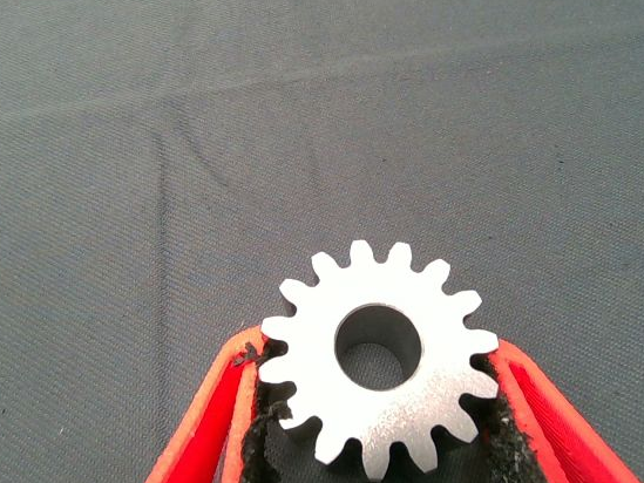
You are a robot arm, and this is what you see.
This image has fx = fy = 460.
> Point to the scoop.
I don't see a scoop.
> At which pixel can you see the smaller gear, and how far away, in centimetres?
(x=377, y=358), 10.0 centimetres
